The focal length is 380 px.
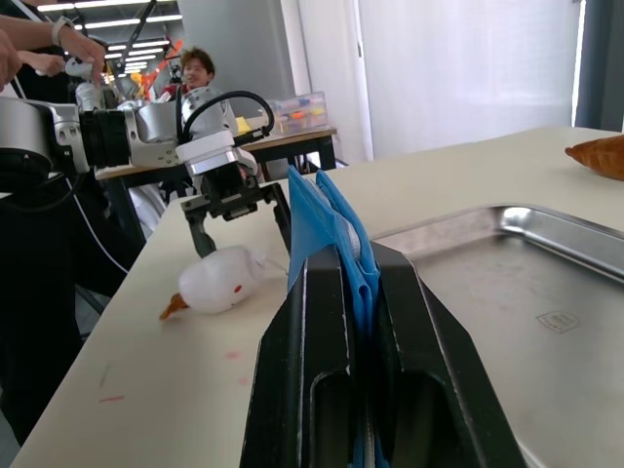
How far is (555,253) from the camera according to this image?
0.333 metres

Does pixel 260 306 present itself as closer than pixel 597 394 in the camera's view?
No

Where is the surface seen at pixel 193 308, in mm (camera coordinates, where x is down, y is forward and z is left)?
(63, 321, 99)

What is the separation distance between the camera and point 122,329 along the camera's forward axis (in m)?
0.333

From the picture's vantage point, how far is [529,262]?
1.077 feet

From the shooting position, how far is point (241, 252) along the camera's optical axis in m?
0.325

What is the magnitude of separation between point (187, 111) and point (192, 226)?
108mm

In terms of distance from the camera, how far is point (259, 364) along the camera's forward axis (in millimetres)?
61

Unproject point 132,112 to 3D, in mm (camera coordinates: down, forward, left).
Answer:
(-121, 380, 180)

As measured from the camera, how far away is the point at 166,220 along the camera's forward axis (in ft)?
2.035

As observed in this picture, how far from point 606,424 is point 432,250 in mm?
195

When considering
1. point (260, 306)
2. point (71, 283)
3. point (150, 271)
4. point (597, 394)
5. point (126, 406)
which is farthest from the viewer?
point (71, 283)

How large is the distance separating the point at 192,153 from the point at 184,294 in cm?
12.7

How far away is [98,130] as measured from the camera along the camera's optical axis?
1.238 ft

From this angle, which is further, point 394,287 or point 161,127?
point 161,127

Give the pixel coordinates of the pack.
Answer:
[326,216]

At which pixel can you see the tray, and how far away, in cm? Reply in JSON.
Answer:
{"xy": [526, 293], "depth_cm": 28.9}

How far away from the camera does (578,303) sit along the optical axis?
26.9 cm

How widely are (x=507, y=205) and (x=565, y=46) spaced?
808 mm
